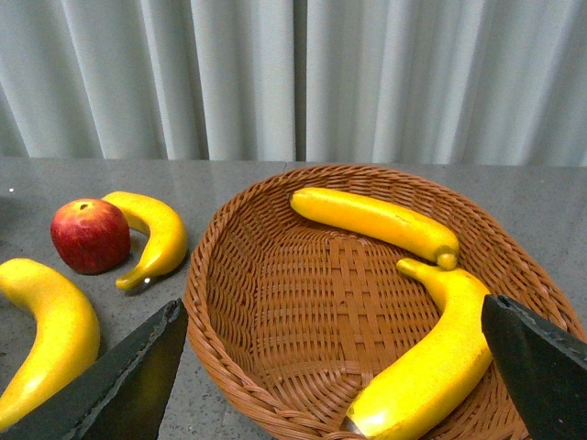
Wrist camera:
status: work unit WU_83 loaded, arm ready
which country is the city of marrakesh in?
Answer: marrakesh is in morocco.
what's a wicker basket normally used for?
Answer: it's used for holding or carrying things like fruit or bread.
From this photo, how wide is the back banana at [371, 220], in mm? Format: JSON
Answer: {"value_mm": 39}
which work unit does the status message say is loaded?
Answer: the loaded work unit is WU_83.
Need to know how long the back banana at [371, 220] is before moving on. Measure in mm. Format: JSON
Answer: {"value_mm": 176}
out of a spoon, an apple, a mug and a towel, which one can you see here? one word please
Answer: apple
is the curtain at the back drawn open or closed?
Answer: drawn closed
